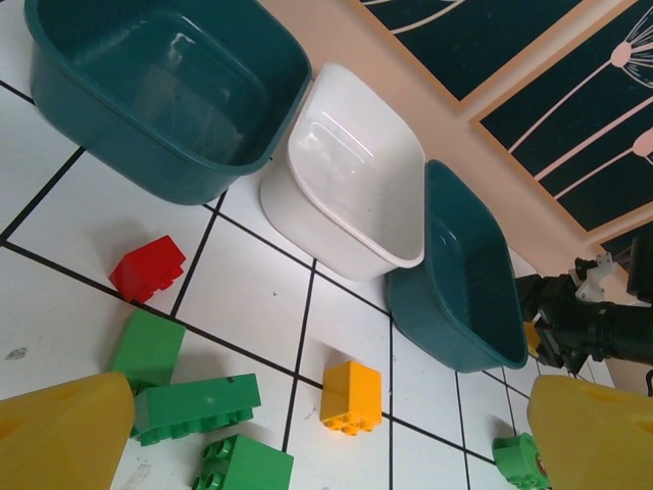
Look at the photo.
in this photo, which way does the orange brick seen at x=352, y=396 have to slide to end up at the red brick seen at x=148, y=267: right or left? Left
Tell me if the red brick seen at x=148, y=267 is up or down from the orange brick seen at x=352, y=396 in this photo. Up
